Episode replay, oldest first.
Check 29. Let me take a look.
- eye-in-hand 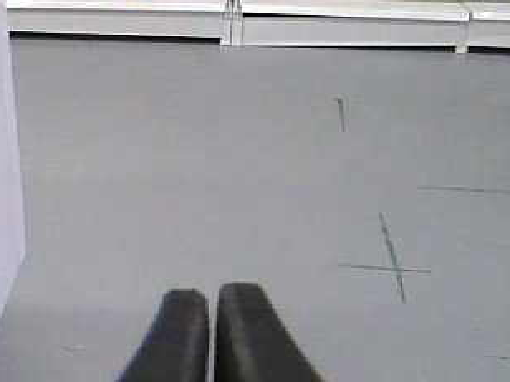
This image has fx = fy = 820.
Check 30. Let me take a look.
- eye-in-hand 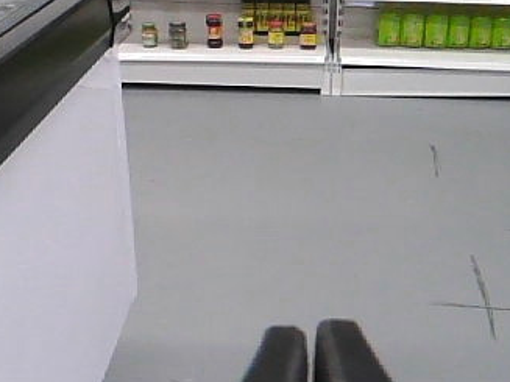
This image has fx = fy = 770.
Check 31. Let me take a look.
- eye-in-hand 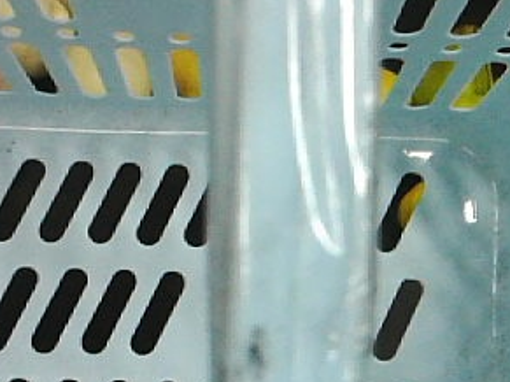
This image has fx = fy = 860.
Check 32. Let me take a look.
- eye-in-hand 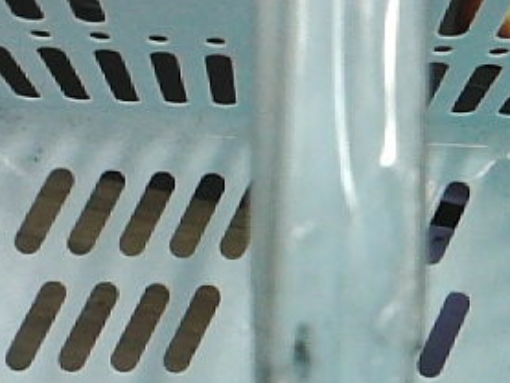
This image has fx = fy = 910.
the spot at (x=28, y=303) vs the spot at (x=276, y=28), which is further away That would be the spot at (x=28, y=303).
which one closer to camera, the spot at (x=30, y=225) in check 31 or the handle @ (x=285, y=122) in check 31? That's the handle @ (x=285, y=122) in check 31.
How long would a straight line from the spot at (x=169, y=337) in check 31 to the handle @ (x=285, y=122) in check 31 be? About 0.25 m.
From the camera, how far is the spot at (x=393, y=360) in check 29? About 1.57 m from the camera.
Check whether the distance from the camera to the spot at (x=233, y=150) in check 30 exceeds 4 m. no
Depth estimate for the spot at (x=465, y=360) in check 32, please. 0.32 m from the camera.
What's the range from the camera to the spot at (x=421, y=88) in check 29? Its depth is about 2.85 m.
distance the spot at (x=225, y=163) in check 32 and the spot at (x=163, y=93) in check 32 roughly 0.04 m
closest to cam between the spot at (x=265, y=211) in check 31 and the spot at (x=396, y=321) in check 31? It's the spot at (x=265, y=211) in check 31.
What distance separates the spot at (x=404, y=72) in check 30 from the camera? The camera is 3.13 m from the spot at (x=404, y=72) in check 30.
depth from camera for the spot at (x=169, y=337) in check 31 It's 0.32 m away.
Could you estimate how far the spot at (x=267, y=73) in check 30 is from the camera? Close to 3.19 m.
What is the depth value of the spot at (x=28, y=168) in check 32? The camera is 0.34 m from the spot at (x=28, y=168) in check 32.
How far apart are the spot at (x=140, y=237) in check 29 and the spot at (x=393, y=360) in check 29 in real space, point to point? Around 0.65 m.
